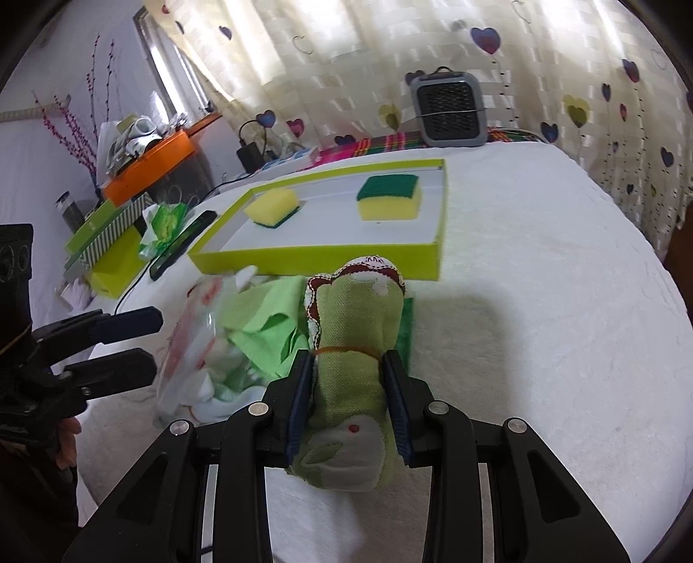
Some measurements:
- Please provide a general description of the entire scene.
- A black gripper holds a rolled green cloth item with red and white trim above a white-covered table, while a second black gripper is visible at the left with part of a hand. On the table are a shallow white tray with a lime-green rim containing two sponges, a bundle of green and white cloth items, and a dark boxy device with a grille. A pale curtain decorated with hearts hangs behind the table, and various items are piled at the left.
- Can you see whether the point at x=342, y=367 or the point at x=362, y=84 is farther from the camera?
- The point at x=362, y=84.
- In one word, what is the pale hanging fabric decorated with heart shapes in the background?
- Curtain
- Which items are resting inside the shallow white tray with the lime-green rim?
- Two yellow and green sponges are resting inside the tray.
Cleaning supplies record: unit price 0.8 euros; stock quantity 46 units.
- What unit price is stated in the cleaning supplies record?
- 0.8 euros
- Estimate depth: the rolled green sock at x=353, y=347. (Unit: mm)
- 108 mm.
